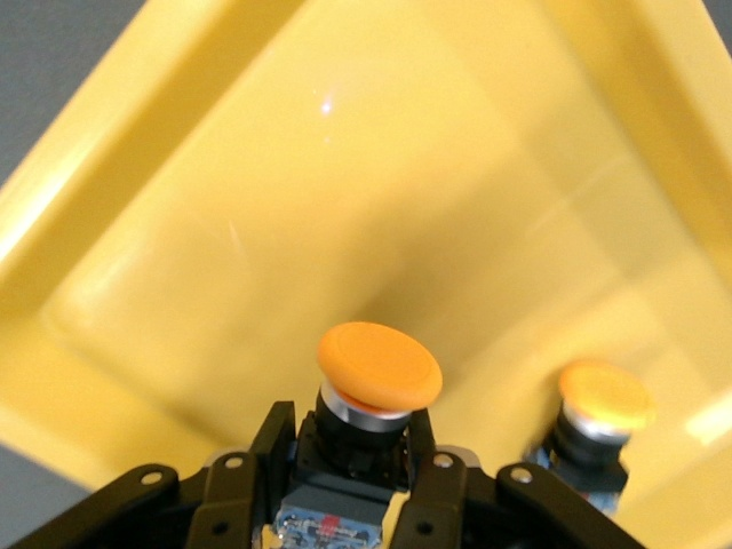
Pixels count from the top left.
The camera is separated from the yellow-capped button seen at (378, 368) by 5 inches.
Comparing how far point (292, 224) and point (432, 471) are from the camera, the farther is point (292, 224).
Point (177, 124) is at a depth of 6 inches.
The camera depth at point (41, 106) is 6 inches.
In this image, the depth of point (261, 158) is roughly 6 inches.
The range from the camera to point (705, 340) is 8 inches.
